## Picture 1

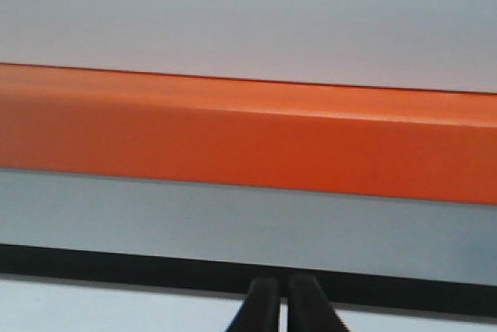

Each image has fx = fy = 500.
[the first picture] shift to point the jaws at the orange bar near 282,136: 0 centimetres to the right, 3 centimetres up.
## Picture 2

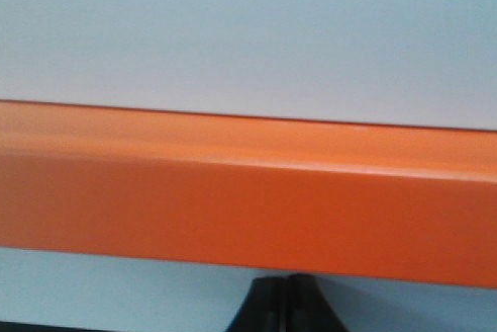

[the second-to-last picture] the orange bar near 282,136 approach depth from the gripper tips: 5 centimetres.
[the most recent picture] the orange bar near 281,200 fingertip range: 4 centimetres.
